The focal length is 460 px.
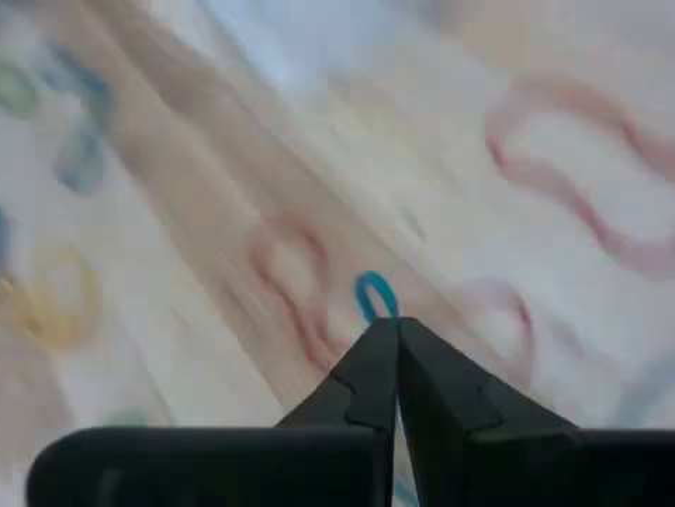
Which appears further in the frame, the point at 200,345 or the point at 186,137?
the point at 186,137

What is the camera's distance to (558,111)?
207 mm

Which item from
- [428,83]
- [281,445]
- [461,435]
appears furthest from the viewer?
[428,83]

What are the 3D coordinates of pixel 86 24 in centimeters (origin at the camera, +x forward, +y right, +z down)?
(36.6, -19.8, -18.0)

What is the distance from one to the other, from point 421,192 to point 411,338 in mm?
133

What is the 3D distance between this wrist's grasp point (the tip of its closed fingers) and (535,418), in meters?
0.050

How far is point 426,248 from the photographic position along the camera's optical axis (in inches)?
8.01

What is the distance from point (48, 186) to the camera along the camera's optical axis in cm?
30.4

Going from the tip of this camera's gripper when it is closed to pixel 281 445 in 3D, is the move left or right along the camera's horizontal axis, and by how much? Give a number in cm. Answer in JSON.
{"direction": "left", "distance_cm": 1.9}

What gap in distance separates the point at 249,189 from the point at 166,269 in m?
0.061

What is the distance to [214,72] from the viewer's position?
0.966 feet

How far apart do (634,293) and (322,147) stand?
159 millimetres

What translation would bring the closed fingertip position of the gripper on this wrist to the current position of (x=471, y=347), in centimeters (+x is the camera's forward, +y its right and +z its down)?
(7.3, 4.0, 1.8)

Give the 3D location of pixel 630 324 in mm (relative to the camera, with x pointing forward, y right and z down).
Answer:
(166, 110, 27)

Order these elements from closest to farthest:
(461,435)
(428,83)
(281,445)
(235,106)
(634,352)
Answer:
1. (281,445)
2. (461,435)
3. (634,352)
4. (428,83)
5. (235,106)

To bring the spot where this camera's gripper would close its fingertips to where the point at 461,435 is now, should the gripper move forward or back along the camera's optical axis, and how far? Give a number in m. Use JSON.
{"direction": "back", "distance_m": 0.048}

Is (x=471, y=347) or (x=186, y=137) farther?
(x=186, y=137)

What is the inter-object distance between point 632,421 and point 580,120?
5.05 inches

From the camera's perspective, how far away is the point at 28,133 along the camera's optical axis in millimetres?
334

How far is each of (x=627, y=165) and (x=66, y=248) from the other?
0.982 ft

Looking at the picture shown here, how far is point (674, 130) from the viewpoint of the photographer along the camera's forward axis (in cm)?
18.8

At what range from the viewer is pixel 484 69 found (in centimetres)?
22.9

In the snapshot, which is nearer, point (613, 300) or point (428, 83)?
point (613, 300)

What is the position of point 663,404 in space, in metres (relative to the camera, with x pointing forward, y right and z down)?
(0.154, 0.114, 0.053)

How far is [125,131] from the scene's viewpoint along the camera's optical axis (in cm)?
30.0

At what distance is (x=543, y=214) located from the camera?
0.630ft

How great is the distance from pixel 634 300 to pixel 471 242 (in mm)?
66
